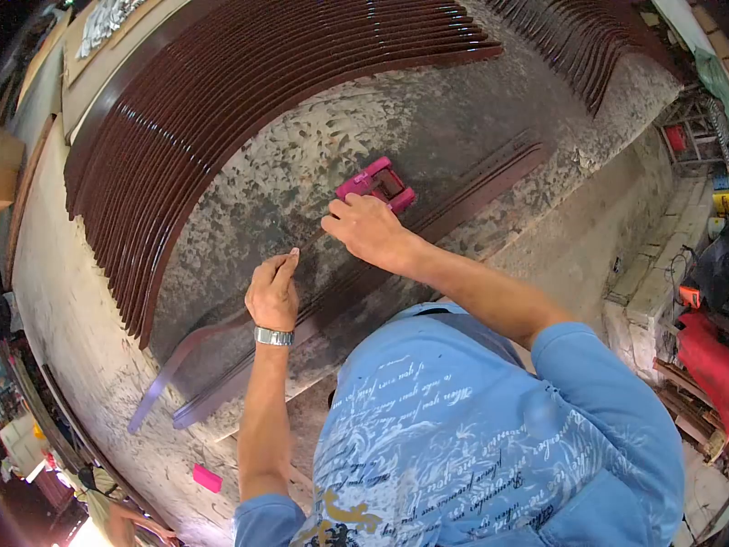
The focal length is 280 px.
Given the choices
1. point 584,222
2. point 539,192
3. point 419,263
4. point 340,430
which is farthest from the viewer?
point 584,222

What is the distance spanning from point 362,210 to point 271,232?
239mm

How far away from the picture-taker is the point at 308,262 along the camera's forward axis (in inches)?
20.99

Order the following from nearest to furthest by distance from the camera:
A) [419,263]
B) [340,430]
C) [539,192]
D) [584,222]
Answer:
[340,430] → [419,263] → [539,192] → [584,222]

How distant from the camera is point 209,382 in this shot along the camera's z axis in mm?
567

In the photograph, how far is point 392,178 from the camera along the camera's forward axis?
1.567 feet

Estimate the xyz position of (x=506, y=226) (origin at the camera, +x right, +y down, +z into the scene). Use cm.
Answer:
(28.7, -9.8, 51.1)

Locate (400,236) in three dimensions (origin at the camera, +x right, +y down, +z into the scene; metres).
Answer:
(0.048, -0.050, 0.374)

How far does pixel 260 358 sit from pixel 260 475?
7.00 inches

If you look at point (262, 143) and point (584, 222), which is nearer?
point (262, 143)

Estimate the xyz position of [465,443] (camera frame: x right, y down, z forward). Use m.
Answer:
(0.078, 0.132, 0.178)

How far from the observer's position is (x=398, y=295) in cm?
53.0

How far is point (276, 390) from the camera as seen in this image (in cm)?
37.5

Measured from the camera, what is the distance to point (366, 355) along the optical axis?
0.36 meters

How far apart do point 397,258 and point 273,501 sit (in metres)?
0.36

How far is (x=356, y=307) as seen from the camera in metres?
0.54

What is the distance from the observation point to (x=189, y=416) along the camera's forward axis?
1.925 feet

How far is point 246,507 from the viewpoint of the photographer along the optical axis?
8.80 inches

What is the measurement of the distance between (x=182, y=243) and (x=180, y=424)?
516mm

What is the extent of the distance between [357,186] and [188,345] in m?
0.53

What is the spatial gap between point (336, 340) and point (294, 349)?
0.306 ft

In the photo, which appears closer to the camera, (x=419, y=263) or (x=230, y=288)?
(x=419, y=263)

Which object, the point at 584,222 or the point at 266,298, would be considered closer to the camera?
the point at 266,298
